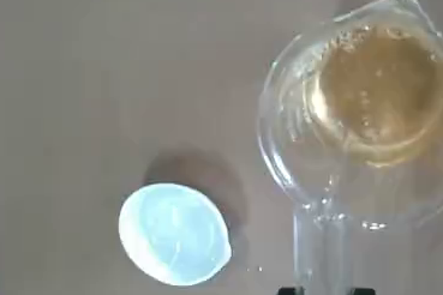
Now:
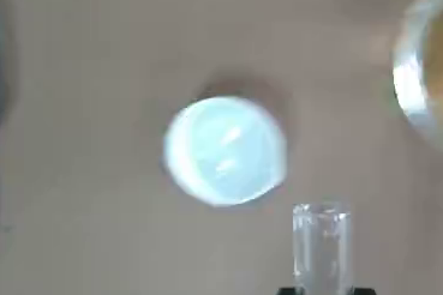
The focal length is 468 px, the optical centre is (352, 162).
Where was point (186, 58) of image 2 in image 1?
[124, 148]
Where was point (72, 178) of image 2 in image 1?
[56, 276]
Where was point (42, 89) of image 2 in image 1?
[8, 201]
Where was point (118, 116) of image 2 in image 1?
[79, 214]
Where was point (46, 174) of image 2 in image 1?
[32, 276]
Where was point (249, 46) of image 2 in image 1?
[177, 125]
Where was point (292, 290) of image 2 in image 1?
on the gripper
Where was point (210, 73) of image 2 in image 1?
[149, 159]
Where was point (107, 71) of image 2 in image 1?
[58, 174]
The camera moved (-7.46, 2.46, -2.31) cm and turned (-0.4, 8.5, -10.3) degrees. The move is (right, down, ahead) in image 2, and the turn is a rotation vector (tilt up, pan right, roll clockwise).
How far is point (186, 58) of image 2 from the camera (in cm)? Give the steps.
Same point in image 1: (124, 148)
Lens distortion: small
Corrected for the turn = (124, 148) rotated by (0.4, -8.5, 10.3) degrees = (38, 93)
Shift in x = 38 - 186 = -148 px
Pixels from centre = 38 - 352 = -314 px
Depth = (focal length * move right - pixels from centre * move ahead) / shift = (468 * (-7.46) - (-314) * (-2.31)) / (-148) = (-3491.28 - 725.34) / (-148) = -4216.62 / (-148) = 28.5 cm
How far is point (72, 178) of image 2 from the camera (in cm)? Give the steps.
Same point in image 1: (56, 276)
Lens distortion: small
Corrected for the turn = (56, 276) rotated by (0.4, -8.5, 10.3) degrees = (-70, 218)
Shift in x = -70 - 72 = -142 px
Pixels from centre = -70 - 352 = -422 px
Depth = (focal length * move right - pixels from centre * move ahead) / shift = (468 * (-7.46) - (-422) * (-2.31)) / (-142) = (-3491.28 - 974.82) / (-142) = -4466.1 / (-142) = 31.5 cm
